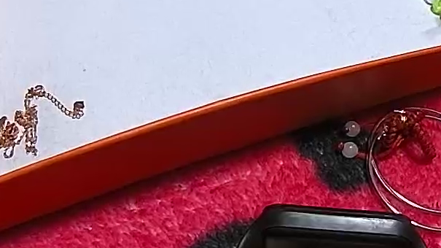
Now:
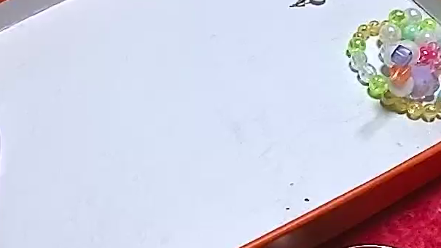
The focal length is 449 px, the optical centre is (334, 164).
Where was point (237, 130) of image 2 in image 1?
[329, 14]
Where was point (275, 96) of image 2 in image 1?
out of view
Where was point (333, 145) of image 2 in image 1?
[404, 37]
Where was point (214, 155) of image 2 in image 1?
[311, 27]
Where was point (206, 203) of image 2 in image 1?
[304, 58]
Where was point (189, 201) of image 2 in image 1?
[289, 55]
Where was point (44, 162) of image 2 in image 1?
[158, 14]
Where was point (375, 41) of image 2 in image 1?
out of view
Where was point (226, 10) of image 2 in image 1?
out of view
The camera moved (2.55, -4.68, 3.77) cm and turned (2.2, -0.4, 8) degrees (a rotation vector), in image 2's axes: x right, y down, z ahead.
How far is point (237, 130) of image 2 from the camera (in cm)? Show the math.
Same point in image 1: (329, 14)
Lens distortion: too large to triangulate
Estimated depth ≈ 15.9 cm
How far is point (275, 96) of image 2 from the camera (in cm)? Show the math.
Same point in image 1: out of view, so can't triangulate
Estimated depth ≈ 16.9 cm
